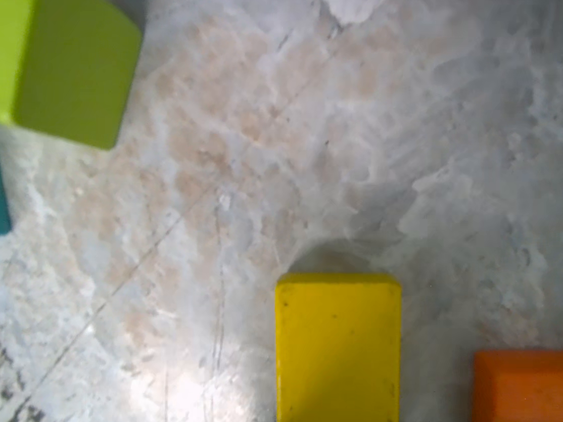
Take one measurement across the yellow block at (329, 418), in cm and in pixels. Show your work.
Physical size ≈ 2.8 cm
Endpoints: (277, 418), (398, 418)
Size in pixels = 398 − 277 = 121 px
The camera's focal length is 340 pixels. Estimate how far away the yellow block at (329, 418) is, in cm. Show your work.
Depth = focal length × physical size / size in pixels = 340 × 2.8 / 121 = 7.9 cm
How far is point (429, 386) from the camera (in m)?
0.095
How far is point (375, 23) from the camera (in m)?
0.084
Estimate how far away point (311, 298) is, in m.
0.078
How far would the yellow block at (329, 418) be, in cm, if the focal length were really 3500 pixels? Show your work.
Depth = focal length × physical size / size in pixels = 3500 × 2.8 / 121 = 81.0 cm
